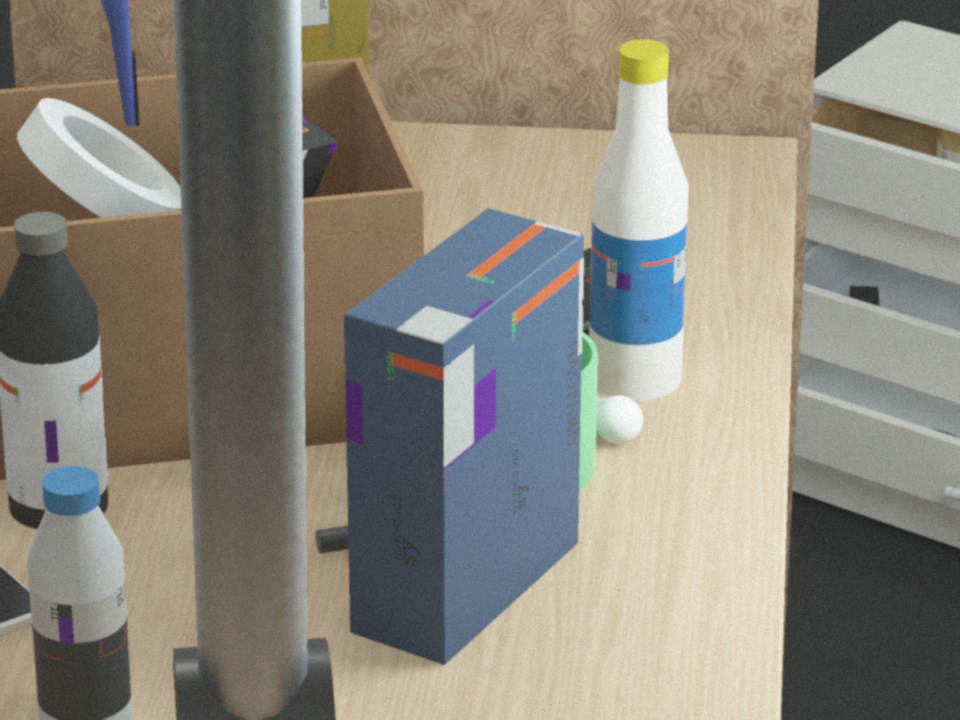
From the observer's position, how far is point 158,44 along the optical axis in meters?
2.626

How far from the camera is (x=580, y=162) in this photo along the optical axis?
254.5 cm

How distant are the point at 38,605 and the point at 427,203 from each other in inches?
27.00

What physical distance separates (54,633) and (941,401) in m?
1.955

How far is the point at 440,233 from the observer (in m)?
2.446

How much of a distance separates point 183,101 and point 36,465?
0.699 m

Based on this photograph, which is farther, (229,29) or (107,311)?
(107,311)

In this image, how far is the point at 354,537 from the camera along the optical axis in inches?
77.69

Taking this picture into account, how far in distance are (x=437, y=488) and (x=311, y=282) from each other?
0.255 m

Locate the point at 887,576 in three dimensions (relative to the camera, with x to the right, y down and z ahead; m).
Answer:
(0.414, 0.220, 3.570)

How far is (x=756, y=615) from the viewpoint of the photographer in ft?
6.643

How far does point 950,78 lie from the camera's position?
3611 millimetres

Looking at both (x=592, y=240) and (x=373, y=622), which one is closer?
(x=373, y=622)

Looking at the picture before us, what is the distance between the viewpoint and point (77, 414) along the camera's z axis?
207.1 cm

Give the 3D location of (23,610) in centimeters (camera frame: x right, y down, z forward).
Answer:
(-26.2, 14.4, 201.3)

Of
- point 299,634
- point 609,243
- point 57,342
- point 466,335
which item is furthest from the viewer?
point 609,243

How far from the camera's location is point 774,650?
6.540ft
